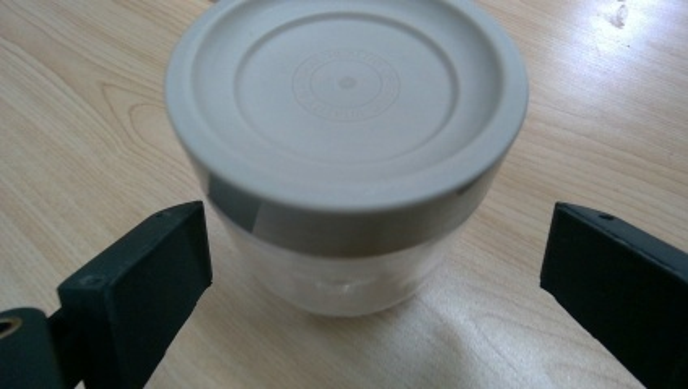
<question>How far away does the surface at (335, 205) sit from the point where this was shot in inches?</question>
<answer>~2.7in</answer>
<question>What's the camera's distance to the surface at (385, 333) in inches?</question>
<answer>~5.2in</answer>
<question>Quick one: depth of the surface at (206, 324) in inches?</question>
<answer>~5.2in</answer>
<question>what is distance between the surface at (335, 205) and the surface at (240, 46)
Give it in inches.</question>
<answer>~2.1in</answer>
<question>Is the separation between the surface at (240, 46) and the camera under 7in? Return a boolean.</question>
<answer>true</answer>
